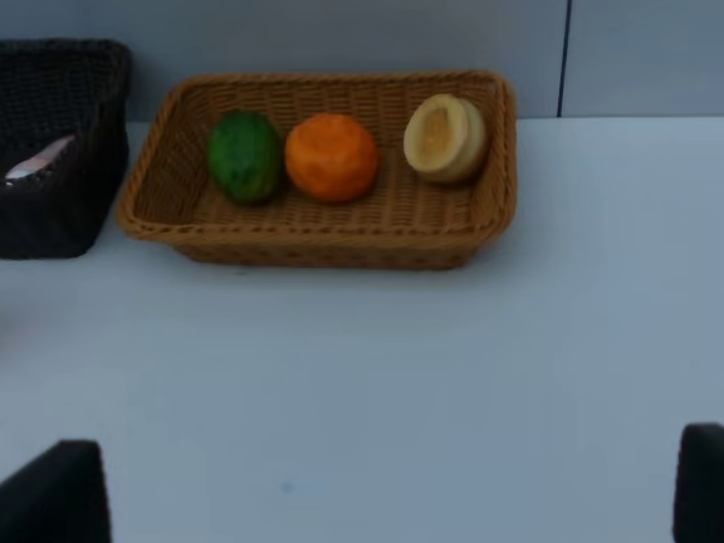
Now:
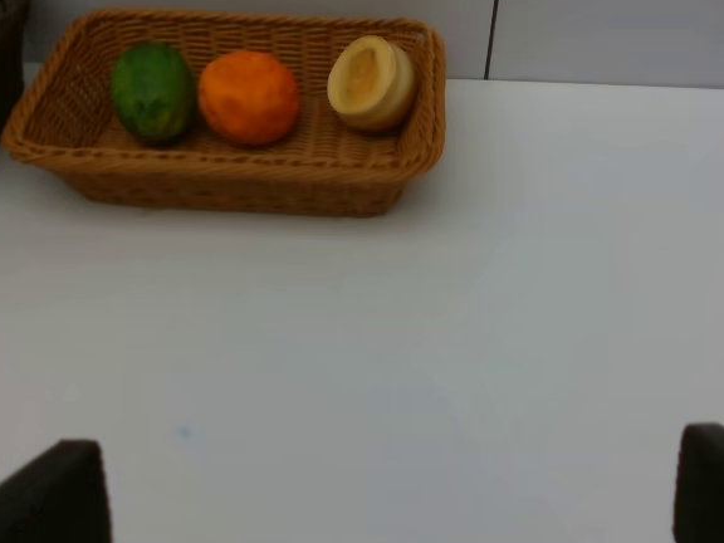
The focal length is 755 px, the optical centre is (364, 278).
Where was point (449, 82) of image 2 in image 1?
[521, 124]
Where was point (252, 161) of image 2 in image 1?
[336, 231]
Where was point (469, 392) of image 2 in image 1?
[546, 449]
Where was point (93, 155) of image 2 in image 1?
[196, 231]
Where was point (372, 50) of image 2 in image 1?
[444, 109]
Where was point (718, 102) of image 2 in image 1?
out of view
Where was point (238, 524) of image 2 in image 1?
out of view
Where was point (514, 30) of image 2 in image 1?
[585, 73]
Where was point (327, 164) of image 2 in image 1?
[406, 231]
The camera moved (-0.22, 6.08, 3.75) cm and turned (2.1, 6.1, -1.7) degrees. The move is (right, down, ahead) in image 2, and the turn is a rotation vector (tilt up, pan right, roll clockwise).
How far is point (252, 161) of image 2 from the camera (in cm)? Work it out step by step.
Same point in image 1: (336, 231)
Lens distortion: small
With the camera's turn undone = (336, 231) rotated by (-2.1, -6.1, 1.7) degrees = (256, 256)
Shift in y = 256 - 161 = 95 px
Pixels from centre = 256 - 278 = -22 px
Depth = (focal length * move down - pixels from centre * move ahead) / shift = (755 * 6.08 - (-22) * 3.75) / 95 = (4590.4 - (-82.5)) / 95 = 4672.9 / 95 = 49.2 cm
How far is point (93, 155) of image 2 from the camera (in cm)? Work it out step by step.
Same point in image 1: (196, 231)
Lens distortion: small
With the camera's turn undone = (196, 231) rotated by (-2.1, -6.1, 1.7) degrees = (111, 251)
Shift in y = 251 - 155 = 96 px
Pixels from centre = 251 - 278 = -27 px
Depth = (focal length * move down - pixels from centre * move ahead) / shift = (755 * 6.08 - (-27) * 3.75) / 96 = (4590.4 - (-101.25)) / 96 = 4691.65 / 96 = 48.9 cm
